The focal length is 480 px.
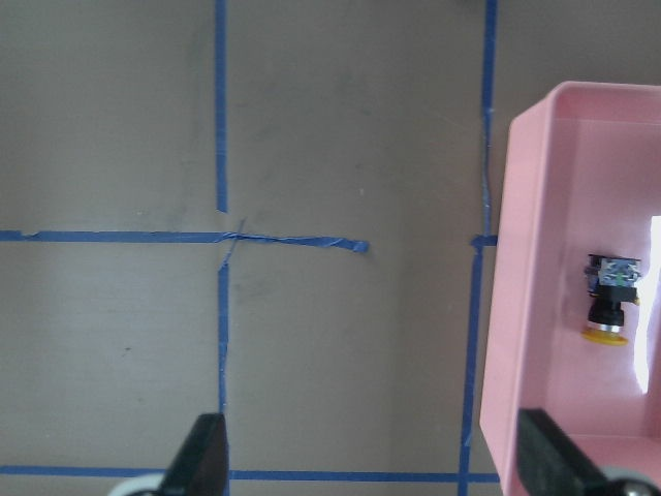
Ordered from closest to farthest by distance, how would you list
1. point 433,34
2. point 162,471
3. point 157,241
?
point 433,34 < point 157,241 < point 162,471

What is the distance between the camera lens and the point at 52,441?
47.5cm

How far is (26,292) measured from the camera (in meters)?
0.455

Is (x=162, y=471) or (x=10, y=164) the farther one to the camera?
(x=162, y=471)

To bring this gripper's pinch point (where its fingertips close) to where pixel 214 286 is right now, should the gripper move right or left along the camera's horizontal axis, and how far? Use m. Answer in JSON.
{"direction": "left", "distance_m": 0.123}

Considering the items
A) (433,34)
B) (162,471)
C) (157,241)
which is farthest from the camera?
(162,471)

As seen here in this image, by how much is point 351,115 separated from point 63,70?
26.0 cm

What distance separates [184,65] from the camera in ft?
1.392

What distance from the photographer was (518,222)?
14.92 inches

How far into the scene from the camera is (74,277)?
0.452 m

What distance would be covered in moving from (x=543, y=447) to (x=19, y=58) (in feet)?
1.644

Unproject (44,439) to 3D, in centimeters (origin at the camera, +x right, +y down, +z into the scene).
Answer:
(-28.5, 18.9, 47.5)

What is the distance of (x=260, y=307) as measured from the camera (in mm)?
454

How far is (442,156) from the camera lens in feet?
1.418

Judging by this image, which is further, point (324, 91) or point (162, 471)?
point (162, 471)

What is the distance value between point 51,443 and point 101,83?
35.3 centimetres

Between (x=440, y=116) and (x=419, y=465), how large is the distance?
1.100ft

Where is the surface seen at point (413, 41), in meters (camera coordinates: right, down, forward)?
(0.072, -0.182, 0.419)

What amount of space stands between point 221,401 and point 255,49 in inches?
12.99

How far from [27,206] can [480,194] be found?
418mm

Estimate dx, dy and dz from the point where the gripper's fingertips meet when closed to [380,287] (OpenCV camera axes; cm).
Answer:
(3.4, -2.2, 28.9)

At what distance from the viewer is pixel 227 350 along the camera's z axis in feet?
1.508

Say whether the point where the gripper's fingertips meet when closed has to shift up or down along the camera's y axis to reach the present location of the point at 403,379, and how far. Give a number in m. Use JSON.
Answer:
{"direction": "down", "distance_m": 0.067}

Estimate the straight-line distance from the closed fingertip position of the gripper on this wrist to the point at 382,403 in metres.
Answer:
0.320

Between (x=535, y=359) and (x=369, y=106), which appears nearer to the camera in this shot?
(x=369, y=106)

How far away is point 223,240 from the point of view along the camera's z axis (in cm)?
44.5

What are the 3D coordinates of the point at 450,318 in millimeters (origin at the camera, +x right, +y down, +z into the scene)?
(112, 65, 452)
